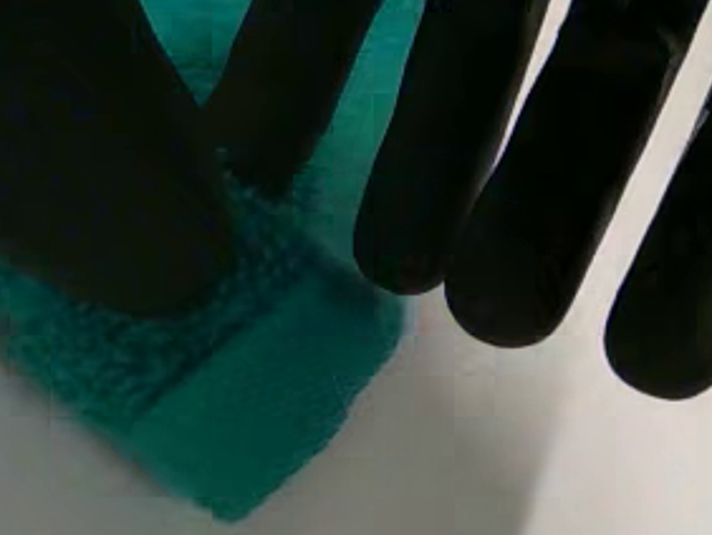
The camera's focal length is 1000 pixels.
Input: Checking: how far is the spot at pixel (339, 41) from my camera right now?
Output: It's about 5.9in away.
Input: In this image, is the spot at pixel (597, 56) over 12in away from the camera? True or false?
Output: False
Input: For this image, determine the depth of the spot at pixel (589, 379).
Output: 7.4in from the camera.
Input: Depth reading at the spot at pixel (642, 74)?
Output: Around 5.0in.
